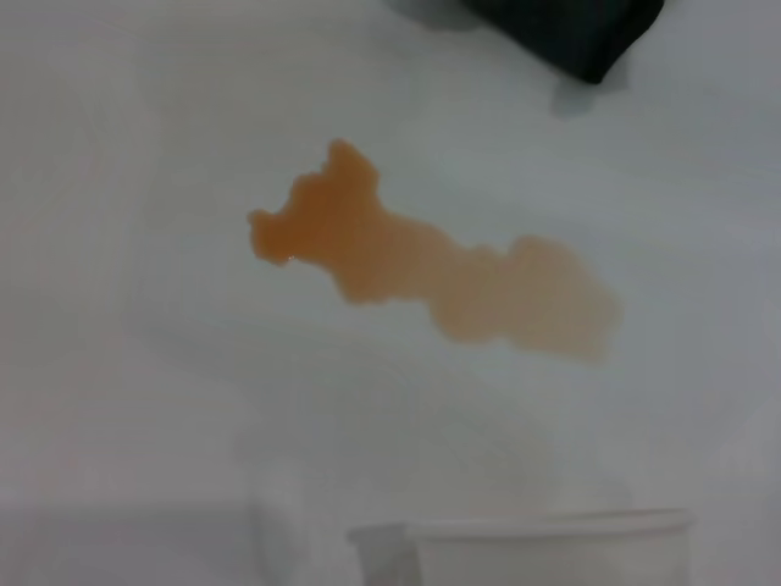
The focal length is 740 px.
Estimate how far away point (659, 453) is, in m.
0.249
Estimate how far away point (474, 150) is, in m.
0.287
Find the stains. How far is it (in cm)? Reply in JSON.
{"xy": [427, 264], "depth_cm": 26.4}
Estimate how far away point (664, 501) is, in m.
0.243
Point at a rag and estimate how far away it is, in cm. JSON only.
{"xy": [574, 31], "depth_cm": 30.6}
